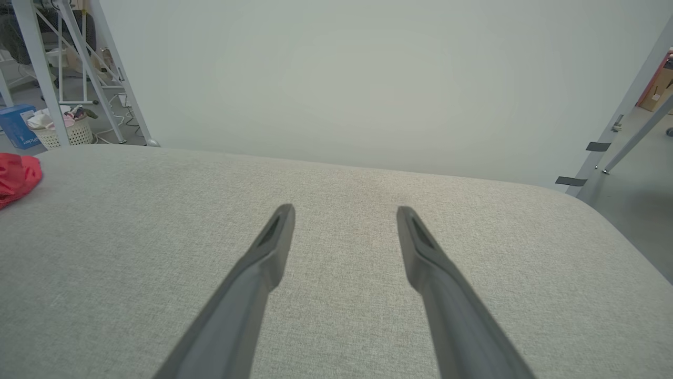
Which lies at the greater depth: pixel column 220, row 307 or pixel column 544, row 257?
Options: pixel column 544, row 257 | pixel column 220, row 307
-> pixel column 544, row 257
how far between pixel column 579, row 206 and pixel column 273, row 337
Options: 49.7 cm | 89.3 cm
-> 49.7 cm
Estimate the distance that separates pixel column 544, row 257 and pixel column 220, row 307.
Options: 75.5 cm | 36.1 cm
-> 36.1 cm
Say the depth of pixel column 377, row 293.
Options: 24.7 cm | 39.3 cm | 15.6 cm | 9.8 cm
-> 24.7 cm
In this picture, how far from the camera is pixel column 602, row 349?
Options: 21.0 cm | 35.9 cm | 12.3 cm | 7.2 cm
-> 21.0 cm
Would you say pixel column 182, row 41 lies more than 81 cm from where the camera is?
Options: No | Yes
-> No
